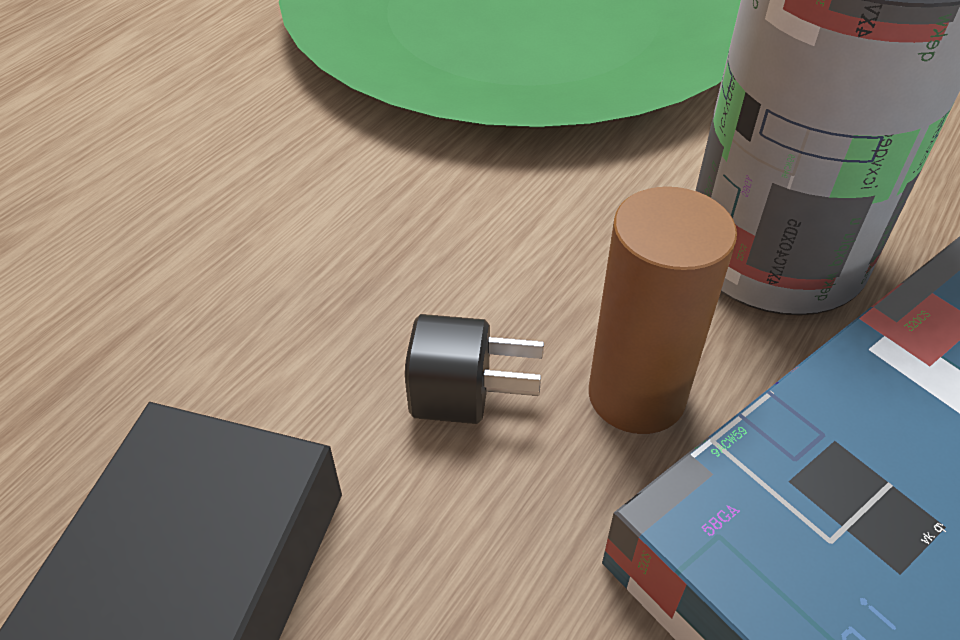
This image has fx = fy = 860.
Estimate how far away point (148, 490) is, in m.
0.223
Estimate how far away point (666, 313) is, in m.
0.225
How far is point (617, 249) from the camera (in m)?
0.223
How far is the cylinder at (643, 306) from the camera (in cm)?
23.2
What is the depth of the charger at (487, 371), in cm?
25.5
